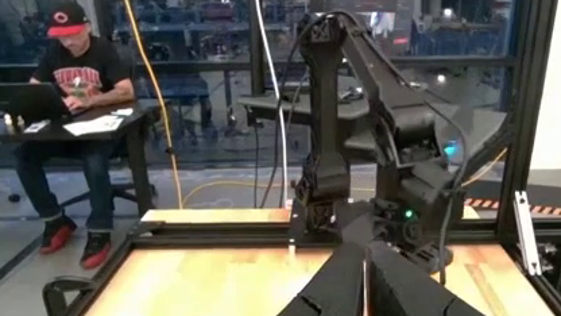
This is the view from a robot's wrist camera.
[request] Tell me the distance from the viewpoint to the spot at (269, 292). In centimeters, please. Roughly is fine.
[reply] Approximately 68 centimeters.
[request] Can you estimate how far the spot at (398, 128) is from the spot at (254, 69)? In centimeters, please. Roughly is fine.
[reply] Approximately 275 centimeters.
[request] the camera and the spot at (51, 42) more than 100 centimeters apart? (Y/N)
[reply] Y.
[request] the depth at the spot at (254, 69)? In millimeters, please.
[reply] Approximately 3188 millimeters.
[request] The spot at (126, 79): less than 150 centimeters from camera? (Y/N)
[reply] N.
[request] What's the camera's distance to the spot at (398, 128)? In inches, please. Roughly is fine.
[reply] Approximately 20 inches.
